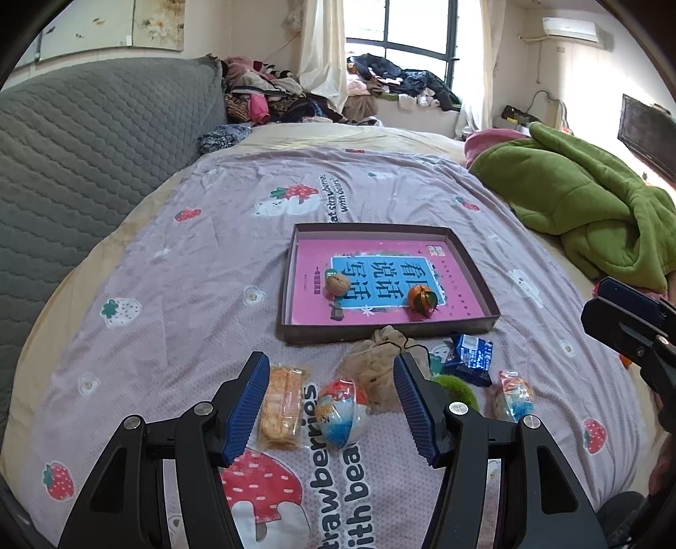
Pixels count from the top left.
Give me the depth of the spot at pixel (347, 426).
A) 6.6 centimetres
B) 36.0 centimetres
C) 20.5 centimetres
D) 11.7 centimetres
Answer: C
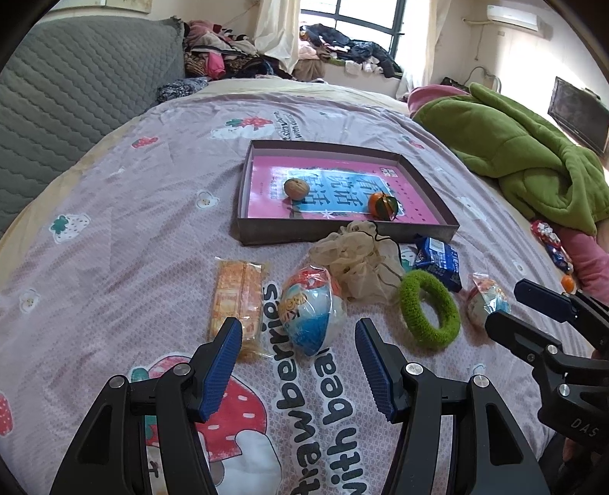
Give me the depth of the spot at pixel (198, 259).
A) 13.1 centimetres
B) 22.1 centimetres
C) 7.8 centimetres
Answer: B
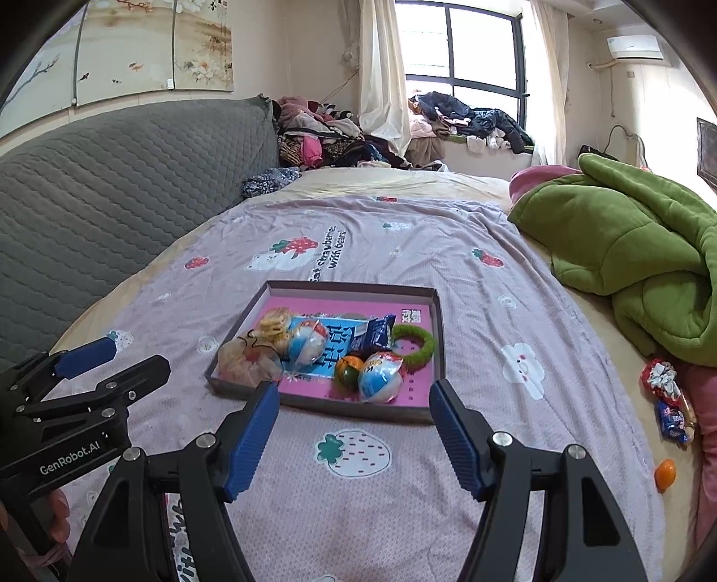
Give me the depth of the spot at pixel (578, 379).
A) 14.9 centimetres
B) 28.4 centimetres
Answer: B
